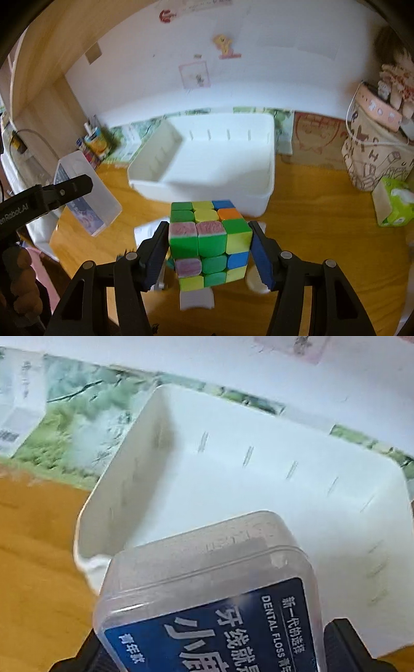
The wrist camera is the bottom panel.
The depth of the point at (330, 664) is 10 cm.
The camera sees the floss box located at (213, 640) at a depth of 9 cm.
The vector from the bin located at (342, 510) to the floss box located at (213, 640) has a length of 42 cm.
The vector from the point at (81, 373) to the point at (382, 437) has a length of 37 cm.
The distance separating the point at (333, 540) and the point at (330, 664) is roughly 35 cm.
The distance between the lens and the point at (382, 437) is 41 cm.
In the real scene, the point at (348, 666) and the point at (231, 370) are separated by 36 cm, point to point.
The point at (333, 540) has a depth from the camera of 43 cm.
